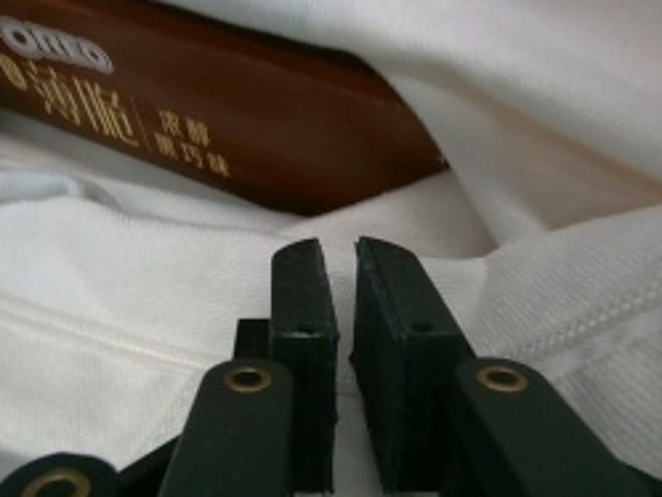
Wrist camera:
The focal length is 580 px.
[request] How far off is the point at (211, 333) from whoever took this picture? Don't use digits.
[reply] ten centimetres
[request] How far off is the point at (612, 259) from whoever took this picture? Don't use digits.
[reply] nine centimetres
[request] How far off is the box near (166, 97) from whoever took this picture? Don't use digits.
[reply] fourteen centimetres
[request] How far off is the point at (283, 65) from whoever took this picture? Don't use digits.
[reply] ten centimetres
